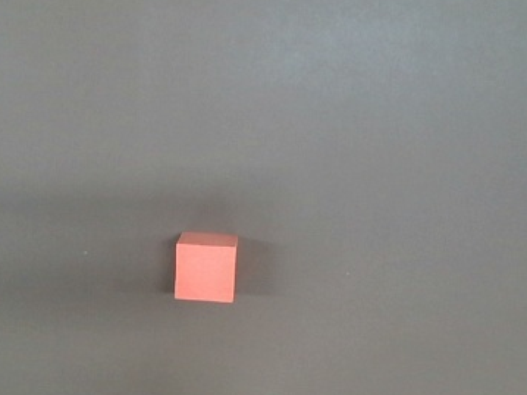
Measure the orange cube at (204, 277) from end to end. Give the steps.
Physical span ≈ 7.4 cm
Opposite edges: (203, 302), (208, 233)
Apparent span = √((208 − 203)² + (302 − 233)²) = 69 px
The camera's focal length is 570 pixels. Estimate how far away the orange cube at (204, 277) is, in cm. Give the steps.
Depth = focal length × physical span ÷ apparent span = 570 × 7.4 ÷ 69 = 61.1 cm
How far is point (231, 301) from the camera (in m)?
0.658
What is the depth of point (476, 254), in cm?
63.8
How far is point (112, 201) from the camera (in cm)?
63.5
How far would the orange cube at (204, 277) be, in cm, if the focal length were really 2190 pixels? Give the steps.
Depth = focal length × physical span ÷ apparent span = 2190 × 7.4 ÷ 69 = 234.9 cm
